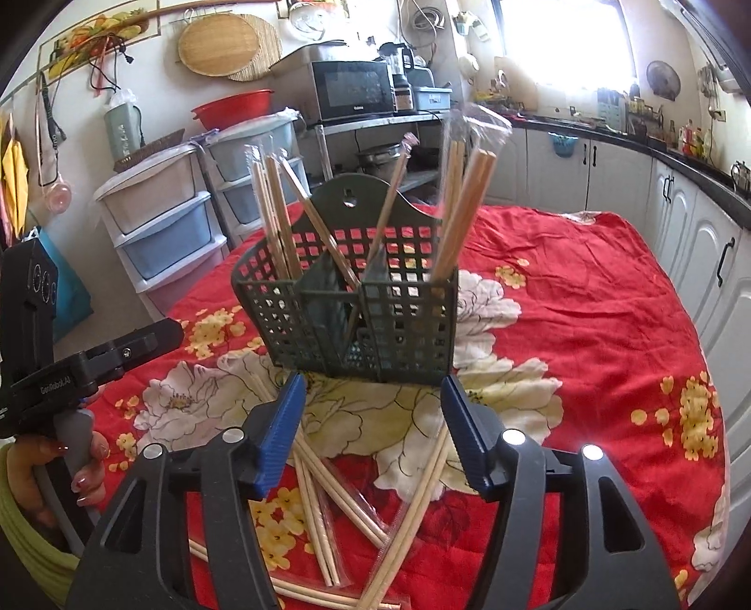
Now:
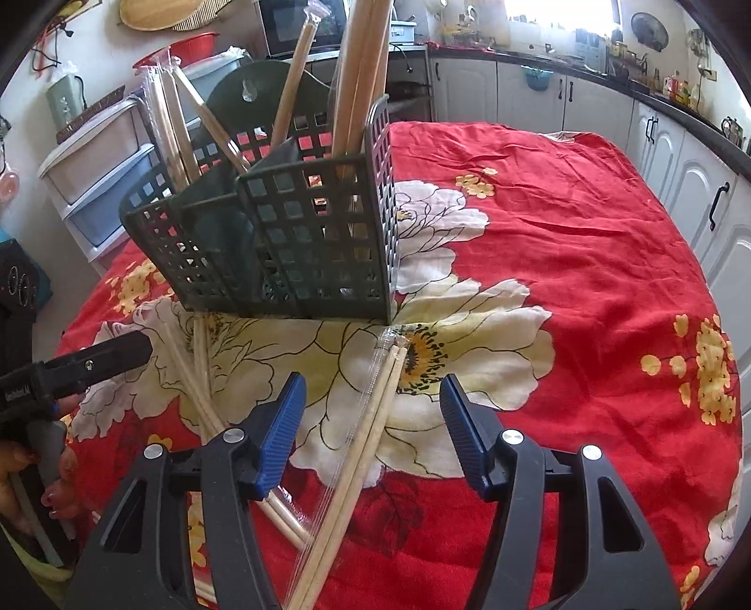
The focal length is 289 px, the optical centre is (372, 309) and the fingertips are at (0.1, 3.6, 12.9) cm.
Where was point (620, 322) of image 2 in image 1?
[615, 387]
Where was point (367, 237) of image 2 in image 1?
[443, 332]
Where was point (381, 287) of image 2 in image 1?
[446, 365]
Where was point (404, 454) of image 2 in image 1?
[458, 478]
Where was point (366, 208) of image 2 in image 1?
[448, 315]
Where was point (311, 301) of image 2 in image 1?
[391, 371]
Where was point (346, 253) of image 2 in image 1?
[426, 340]
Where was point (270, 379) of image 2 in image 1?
[359, 426]
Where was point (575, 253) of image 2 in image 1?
[586, 335]
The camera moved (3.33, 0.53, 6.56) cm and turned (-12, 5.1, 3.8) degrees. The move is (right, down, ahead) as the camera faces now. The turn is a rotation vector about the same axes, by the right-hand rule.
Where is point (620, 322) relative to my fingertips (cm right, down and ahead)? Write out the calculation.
In image 1: (615, 387)
Lens distortion: too large to triangulate
Estimated depth ~ 13.7 cm
Right of the camera ~ 16.2 cm
Down from the camera ~ 0.9 cm
Offset = (right, down, depth) - fingertips = (16.2, 0.9, 13.7) - (0.1, 3.6, 12.9) = (16.1, -2.7, 0.8) cm
Between the fingers? no
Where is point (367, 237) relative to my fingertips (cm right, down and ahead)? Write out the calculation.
In image 1: (443, 332)
Lens distortion: small
Without the rotation = (443, 332) rotated by (12, -5.1, -3.8) degrees = (416, 267)
Parallax in x = 416 - 367 = 49 px
Pixels from centre = 416 - 372 = 44 px
Depth = (focal length * move right - pixels from centre * move ahead) / parallax = (289 * 3.33 - 44 * 6.56) / 49 = (962.37 - 288.64) / 49 = 673.73 / 49 = 13.7 cm
Right of the camera = (x - centre x) * depth / focal length = (367 - 372) * 13.7 / 289 = -0.2 cm
Down from the camera = (y - centre y) * depth / focal length = (237 - 309) * 13.7 / 289 = -3.4 cm
Offset = (right, down, depth) - fingertips = (-0.2, -3.4, 13.7) - (0.1, 3.6, 12.9) = (-0.3, -7.0, 0.8) cm
Between the fingers? no
